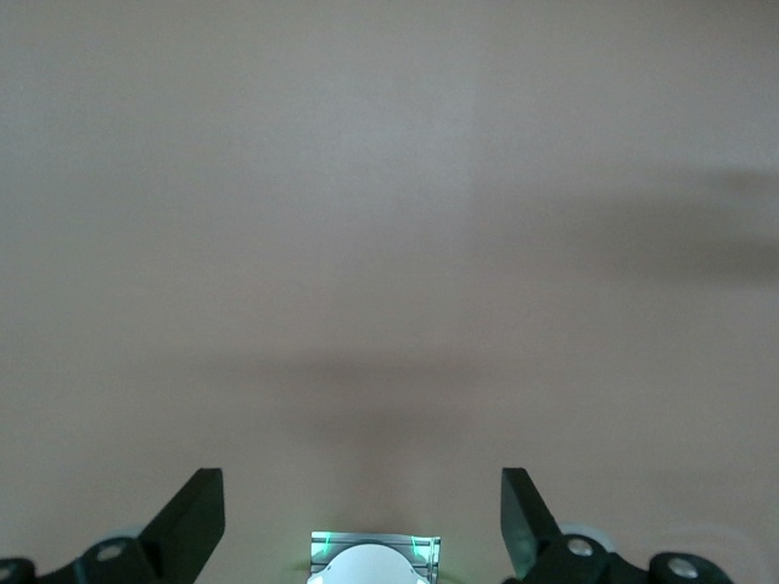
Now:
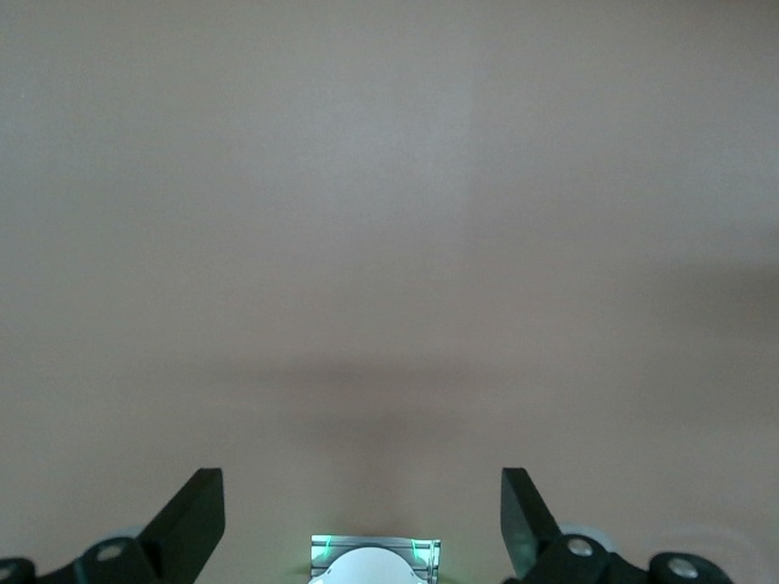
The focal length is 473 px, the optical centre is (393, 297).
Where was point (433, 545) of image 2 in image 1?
[433, 542]
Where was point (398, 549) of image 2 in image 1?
[398, 546]
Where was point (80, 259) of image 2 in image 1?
[79, 254]
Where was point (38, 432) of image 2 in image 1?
[36, 428]
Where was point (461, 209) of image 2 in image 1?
[464, 206]
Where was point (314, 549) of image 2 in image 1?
[314, 545]
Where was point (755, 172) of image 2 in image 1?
[760, 170]
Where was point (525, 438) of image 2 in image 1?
[526, 436]
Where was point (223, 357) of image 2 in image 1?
[223, 353]
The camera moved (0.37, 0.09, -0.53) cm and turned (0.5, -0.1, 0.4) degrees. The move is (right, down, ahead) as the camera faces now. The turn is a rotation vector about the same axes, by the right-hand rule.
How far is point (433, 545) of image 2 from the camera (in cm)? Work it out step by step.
Match in image 1: (433, 542)
Lens distortion: small
Without the rotation = (433, 542) rotated by (-0.5, 0.1, -0.4) degrees = (436, 547)
Shift in x = 436 - 433 = 3 px, too small to triangulate
Depth by eye ≈ 71.0 cm
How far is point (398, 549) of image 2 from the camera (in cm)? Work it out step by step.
Match in image 1: (398, 546)
Lens distortion: small
Without the rotation = (398, 546) rotated by (-0.5, 0.1, -0.4) degrees = (401, 551)
Shift in x = 401 - 398 = 3 px, too small to triangulate
Depth by eye ≈ 70.9 cm
